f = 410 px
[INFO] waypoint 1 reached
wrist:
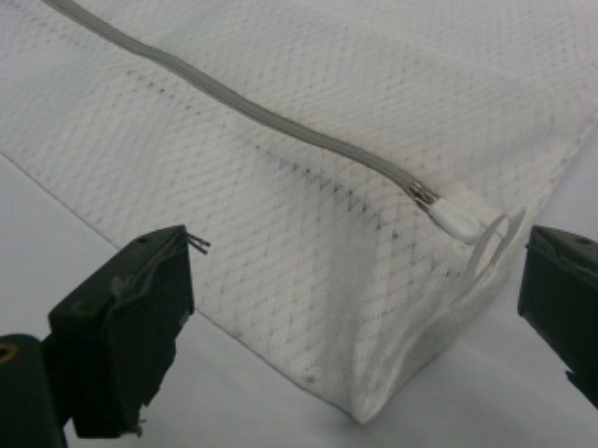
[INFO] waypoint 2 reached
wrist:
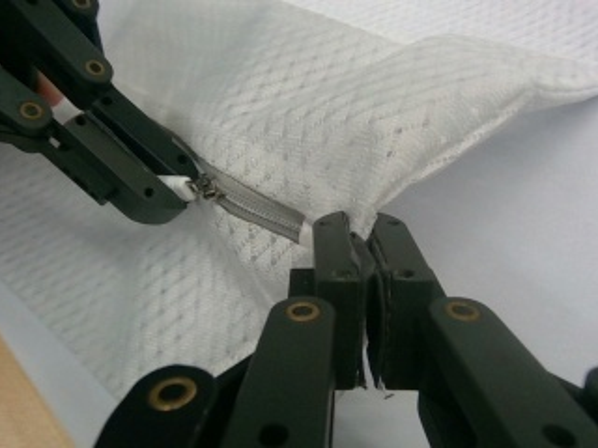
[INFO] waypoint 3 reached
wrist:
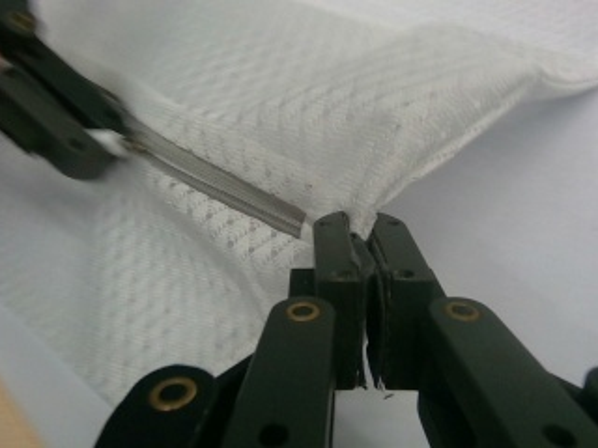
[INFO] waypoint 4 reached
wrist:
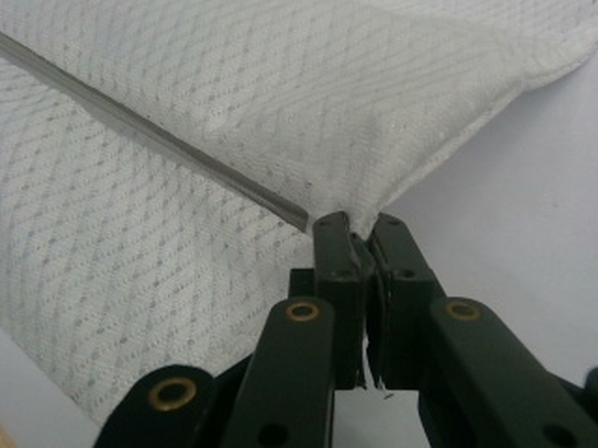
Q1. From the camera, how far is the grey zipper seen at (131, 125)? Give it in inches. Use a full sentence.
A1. In this image, the depth of the grey zipper seen at (131, 125) is roughly 7.1 inches.

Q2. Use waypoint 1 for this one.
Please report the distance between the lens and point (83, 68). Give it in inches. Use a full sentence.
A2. Along the camera's viewing axis, point (83, 68) is 9.3 inches out.

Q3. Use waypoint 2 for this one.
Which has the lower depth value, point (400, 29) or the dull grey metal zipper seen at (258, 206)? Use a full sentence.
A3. When point (400, 29) and the dull grey metal zipper seen at (258, 206) are compared by distance to the camera, the closer is the dull grey metal zipper seen at (258, 206).

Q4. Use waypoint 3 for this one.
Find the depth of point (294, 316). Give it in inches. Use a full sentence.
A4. Along the camera's viewing axis, point (294, 316) is 2.8 inches out.

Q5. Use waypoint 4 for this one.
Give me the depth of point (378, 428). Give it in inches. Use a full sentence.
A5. The z-distance from the camera to point (378, 428) is 5.1 inches.

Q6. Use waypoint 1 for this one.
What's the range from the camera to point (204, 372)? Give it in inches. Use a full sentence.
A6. Along the camera's viewing axis, point (204, 372) is 5.7 inches out.

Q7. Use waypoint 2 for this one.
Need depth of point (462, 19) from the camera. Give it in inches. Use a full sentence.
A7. Looking through the camera, point (462, 19) is about 8.3 inches away.

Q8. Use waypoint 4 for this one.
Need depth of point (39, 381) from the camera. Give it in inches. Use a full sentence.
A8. From the look of it, point (39, 381) is 5.8 inches from the camera.

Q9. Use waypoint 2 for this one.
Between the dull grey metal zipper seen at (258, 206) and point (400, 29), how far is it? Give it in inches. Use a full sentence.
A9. Going straight from point (400, 29) to the dull grey metal zipper seen at (258, 206) covers 5.5 inches.

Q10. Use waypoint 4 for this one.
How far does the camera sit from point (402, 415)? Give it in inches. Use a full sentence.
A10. Point (402, 415) has a depth from the camera of 5.2 inches.

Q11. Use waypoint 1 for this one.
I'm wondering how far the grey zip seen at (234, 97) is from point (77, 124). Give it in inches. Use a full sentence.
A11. The 3D distance between point (77, 124) and the grey zip seen at (234, 97) comes to 3.2 inches.

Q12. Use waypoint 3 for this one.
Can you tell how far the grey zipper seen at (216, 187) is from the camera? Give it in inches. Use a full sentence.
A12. The distance between the camera and the grey zipper seen at (216, 187) comes out to 6.3 inches.

